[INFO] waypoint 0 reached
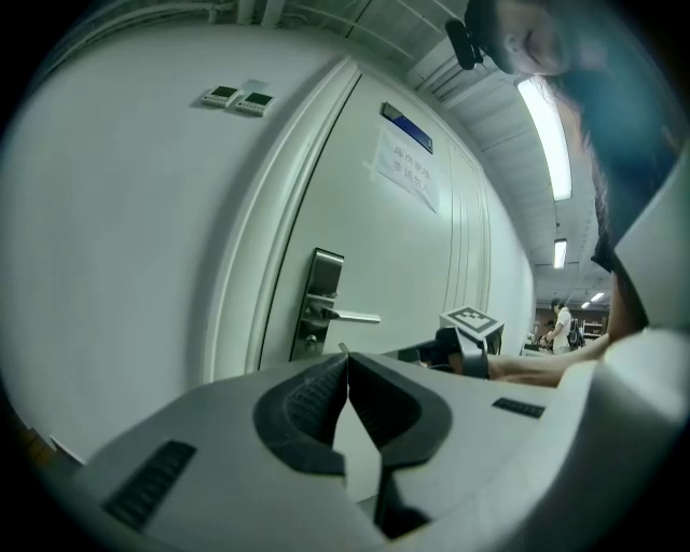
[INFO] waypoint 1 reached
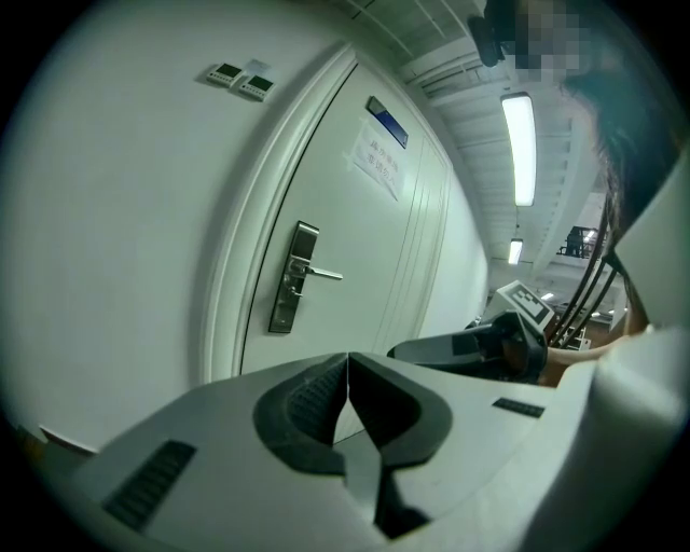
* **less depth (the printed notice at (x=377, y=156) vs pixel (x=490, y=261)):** printed notice at (x=377, y=156)
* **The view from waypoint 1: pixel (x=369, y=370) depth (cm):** 8.2
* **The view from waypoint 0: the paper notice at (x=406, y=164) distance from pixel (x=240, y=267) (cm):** 62.1
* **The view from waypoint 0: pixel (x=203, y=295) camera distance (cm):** 24.6
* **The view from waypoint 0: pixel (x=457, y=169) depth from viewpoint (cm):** 70.3
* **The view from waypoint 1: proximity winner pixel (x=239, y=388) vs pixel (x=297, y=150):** pixel (x=239, y=388)
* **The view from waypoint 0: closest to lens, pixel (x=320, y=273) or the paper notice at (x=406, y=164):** pixel (x=320, y=273)
